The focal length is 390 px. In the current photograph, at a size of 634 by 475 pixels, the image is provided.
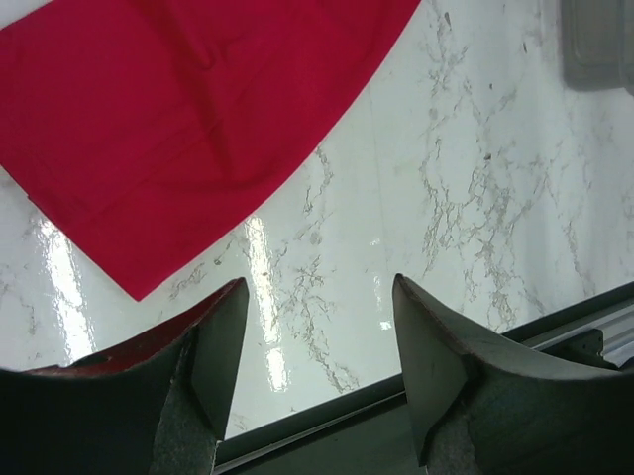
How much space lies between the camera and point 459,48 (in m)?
0.434

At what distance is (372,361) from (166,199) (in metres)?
0.265

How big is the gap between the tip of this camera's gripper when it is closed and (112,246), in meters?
0.214

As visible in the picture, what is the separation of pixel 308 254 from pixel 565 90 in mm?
431

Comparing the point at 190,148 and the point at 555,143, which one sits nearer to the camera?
the point at 190,148

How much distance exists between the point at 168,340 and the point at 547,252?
1.848 ft

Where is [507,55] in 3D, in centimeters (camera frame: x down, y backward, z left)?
(-22.3, -46.8, -22.5)

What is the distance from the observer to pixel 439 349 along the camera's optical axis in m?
0.092

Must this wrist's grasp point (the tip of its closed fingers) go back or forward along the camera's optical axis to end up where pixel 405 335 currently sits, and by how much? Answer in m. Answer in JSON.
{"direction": "back", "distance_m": 0.020}

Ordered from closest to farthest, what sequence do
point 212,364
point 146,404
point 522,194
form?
point 146,404
point 212,364
point 522,194

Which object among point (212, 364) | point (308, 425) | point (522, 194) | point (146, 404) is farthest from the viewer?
point (522, 194)

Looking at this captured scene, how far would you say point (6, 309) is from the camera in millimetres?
272

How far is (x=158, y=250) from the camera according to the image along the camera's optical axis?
0.308 meters

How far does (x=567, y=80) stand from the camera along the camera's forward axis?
52.1 cm

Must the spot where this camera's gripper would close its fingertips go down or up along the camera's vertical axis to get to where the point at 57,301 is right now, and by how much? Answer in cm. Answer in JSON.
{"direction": "down", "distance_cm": 2.8}

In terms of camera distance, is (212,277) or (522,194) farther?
(522,194)

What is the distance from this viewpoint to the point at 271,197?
1.154 ft

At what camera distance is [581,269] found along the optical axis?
572mm

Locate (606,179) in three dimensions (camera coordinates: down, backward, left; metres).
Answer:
(-0.090, -0.581, -0.430)

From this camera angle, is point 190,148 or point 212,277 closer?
point 190,148

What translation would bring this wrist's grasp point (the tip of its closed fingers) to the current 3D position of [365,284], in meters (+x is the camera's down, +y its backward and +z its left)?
(0.029, -0.255, -0.046)

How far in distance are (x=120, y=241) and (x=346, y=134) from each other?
0.732 ft

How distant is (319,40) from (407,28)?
109mm

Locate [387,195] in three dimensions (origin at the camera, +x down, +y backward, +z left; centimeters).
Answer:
(-4.6, -40.7, -6.8)

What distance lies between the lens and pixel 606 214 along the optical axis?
0.588m

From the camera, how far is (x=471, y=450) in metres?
0.074

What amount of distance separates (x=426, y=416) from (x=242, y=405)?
0.291 meters
